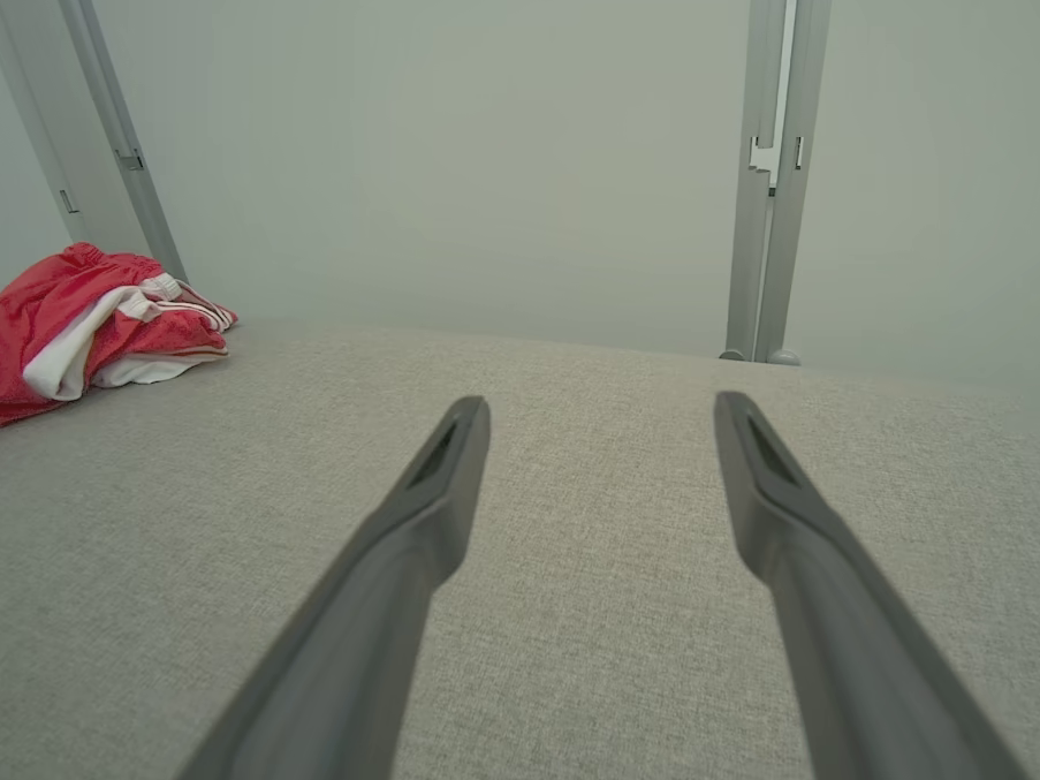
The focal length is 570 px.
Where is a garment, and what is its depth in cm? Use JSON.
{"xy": [97, 323], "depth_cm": 43.2}
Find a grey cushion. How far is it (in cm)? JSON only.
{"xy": [81, 567], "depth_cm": 28.1}
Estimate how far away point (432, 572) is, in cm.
8.2
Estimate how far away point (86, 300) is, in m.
0.436
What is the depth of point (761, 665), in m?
0.218
